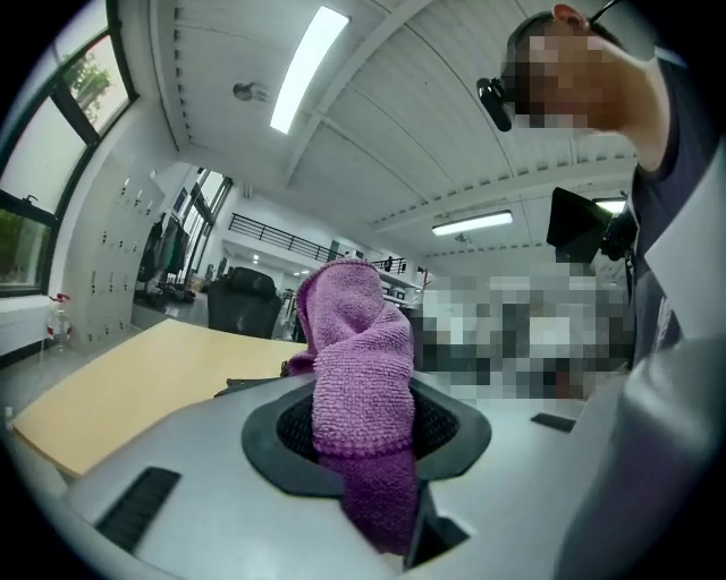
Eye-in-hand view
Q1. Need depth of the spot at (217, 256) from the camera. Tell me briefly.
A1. The depth is 5132 millimeters.

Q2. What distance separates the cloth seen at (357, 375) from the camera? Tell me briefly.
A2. 74 millimeters from the camera.

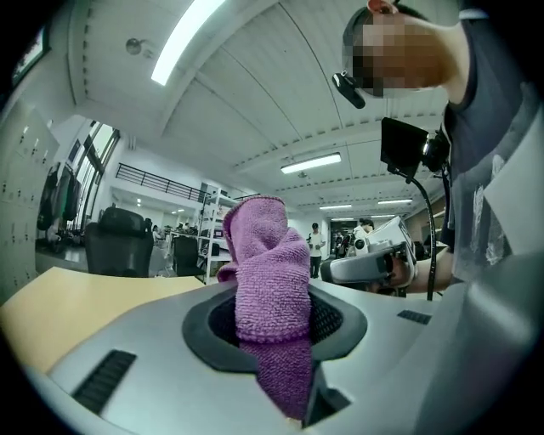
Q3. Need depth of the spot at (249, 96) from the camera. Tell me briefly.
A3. The depth is 1336 millimeters.

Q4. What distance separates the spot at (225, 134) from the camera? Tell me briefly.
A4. 2064 millimeters from the camera.

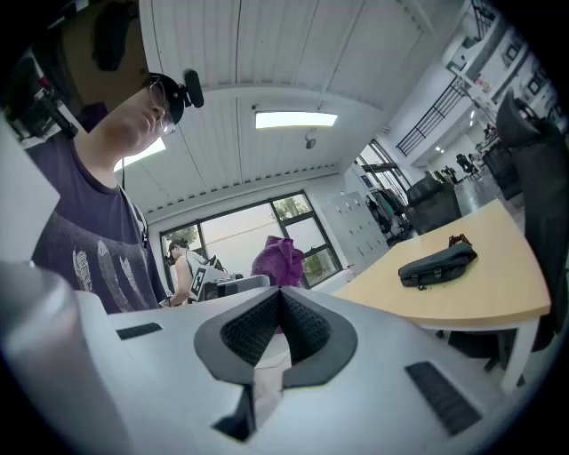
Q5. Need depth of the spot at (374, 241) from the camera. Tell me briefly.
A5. The depth is 2444 millimeters.

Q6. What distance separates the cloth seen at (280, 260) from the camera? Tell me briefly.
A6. 180 millimeters from the camera.

